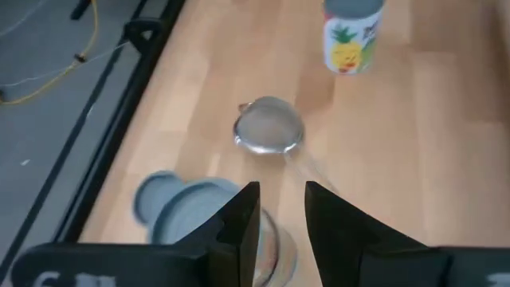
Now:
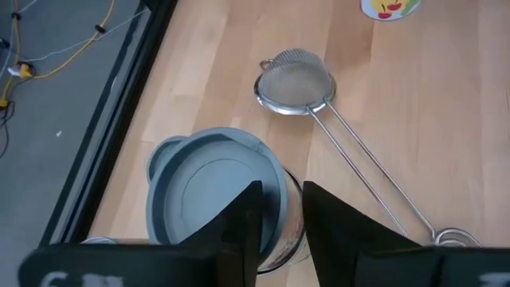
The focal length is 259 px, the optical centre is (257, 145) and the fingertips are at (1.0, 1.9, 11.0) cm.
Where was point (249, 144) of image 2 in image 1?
[231, 190]
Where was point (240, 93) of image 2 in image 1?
[220, 132]
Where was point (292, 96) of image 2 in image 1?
[267, 136]
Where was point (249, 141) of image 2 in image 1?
[231, 187]
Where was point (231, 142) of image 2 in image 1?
[217, 188]
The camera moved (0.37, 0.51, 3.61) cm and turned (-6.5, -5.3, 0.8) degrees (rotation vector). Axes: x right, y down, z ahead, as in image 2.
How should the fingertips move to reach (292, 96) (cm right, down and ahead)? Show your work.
In image 1: (267, 136)
Lens distortion: small, but the parallax is too slight for a reliable depth
Estimated depth ≈ 25.2 cm
Right of the camera ≈ 3.5 cm
Down from the camera ≈ -4.9 cm
Offset = (right, down, depth) - fingertips = (3.5, -4.9, 25.2) - (1.0, 1.9, 11.0) = (2.5, -6.8, 14.2) cm
Between the fingers? no
